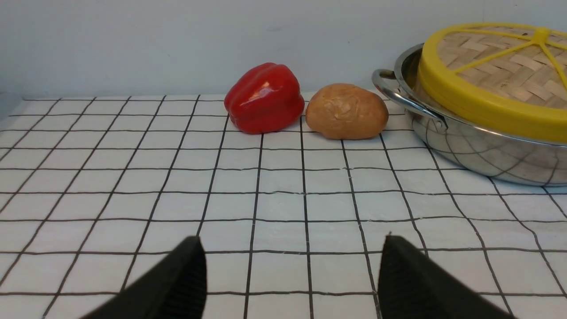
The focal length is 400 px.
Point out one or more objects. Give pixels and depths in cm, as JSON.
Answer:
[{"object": "pot", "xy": [470, 151], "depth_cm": 39.9}]

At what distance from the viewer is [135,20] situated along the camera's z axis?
1.673 ft

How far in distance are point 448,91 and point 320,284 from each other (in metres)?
0.231

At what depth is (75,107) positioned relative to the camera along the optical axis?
1.772 ft

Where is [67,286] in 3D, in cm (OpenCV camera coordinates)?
(-16.6, 9.3, 30.6)

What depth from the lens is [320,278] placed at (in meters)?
0.310

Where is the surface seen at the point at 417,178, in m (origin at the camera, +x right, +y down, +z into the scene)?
(0.135, 0.014, 0.409)

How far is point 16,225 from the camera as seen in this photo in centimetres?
36.1

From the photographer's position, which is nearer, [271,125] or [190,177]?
[190,177]

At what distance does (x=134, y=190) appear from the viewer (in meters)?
0.398

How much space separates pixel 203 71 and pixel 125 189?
0.224m

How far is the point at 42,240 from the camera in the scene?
0.345 metres

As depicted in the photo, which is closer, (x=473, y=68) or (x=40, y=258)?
(x=40, y=258)

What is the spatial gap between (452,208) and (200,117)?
31.6 centimetres

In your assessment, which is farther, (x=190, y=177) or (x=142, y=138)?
(x=142, y=138)

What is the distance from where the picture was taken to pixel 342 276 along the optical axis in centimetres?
31.1

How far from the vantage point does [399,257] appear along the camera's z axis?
100 mm
